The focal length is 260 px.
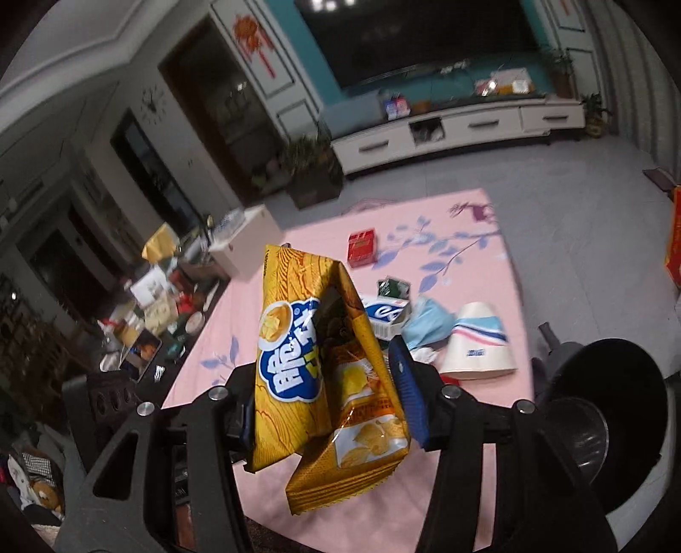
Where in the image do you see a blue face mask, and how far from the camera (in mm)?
[428, 326], 306 mm

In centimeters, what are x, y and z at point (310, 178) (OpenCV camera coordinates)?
(-21.1, -76.3, 193.7)

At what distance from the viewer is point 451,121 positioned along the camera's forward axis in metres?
1.475

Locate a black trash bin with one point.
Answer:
(609, 409)

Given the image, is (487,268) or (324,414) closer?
(324,414)

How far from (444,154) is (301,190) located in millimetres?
1163

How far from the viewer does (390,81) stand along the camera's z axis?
1.602 meters

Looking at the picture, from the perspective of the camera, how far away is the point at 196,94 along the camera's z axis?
228.7 cm

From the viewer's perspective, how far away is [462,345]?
0.276m

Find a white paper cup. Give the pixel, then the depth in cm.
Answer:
(477, 345), 26.8 cm

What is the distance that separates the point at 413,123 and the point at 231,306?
1.733 m

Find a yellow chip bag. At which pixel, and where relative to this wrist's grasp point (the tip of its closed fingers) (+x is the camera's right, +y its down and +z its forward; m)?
(315, 370), offset (-0.008, -0.006, -0.047)

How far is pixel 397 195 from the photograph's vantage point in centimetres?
161.4

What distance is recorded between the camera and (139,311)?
0.772 m

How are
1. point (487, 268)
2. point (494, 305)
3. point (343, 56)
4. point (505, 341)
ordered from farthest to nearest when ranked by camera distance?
point (343, 56) → point (487, 268) → point (494, 305) → point (505, 341)

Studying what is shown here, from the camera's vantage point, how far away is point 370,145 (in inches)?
70.23

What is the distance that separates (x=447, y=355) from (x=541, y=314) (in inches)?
25.49

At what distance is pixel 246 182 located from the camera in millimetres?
3134

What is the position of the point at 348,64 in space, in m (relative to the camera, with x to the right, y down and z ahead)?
(0.086, -1.655, 1.546)

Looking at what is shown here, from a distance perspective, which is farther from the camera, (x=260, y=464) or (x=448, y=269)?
(x=448, y=269)

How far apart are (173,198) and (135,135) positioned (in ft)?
4.192
